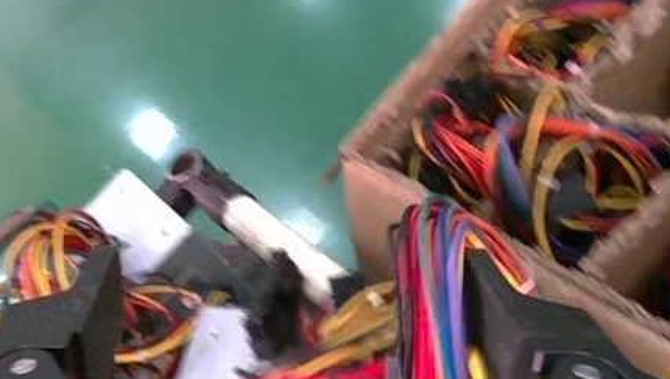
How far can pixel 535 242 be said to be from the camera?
0.331 m

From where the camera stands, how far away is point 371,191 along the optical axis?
0.377 metres

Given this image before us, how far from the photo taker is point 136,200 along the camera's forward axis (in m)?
0.382

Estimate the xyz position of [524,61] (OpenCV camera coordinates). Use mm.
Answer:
(109, -74, 421)

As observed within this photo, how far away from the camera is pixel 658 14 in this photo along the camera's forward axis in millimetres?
411

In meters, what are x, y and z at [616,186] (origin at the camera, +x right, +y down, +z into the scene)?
(0.139, 0.000, 0.359)

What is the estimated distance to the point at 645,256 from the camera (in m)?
0.328

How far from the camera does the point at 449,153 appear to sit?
0.379 meters

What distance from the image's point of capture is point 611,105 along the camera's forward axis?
0.418 m

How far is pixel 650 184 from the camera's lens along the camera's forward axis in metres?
0.355

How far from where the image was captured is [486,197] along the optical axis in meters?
0.364
